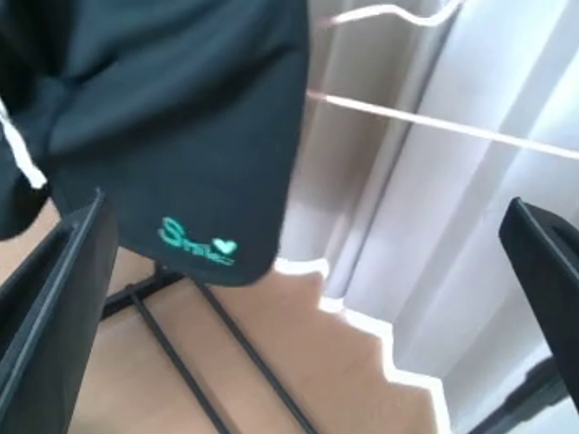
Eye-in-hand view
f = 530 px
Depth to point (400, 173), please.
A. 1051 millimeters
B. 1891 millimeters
A.
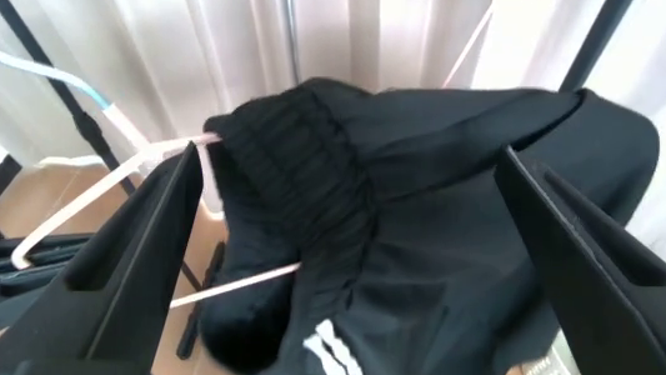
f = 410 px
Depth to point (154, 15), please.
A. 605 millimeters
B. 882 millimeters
B.
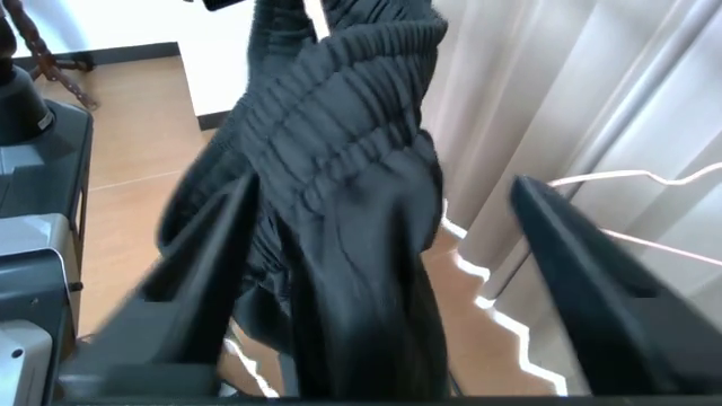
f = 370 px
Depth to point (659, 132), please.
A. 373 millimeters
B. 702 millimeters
B.
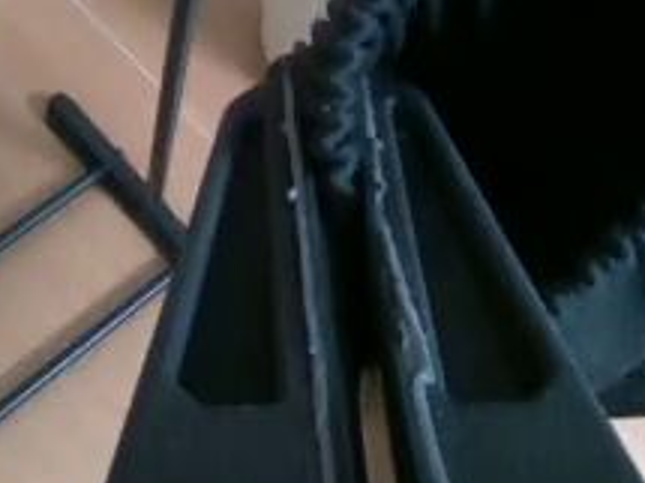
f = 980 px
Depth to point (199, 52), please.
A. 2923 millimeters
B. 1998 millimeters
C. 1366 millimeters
C.
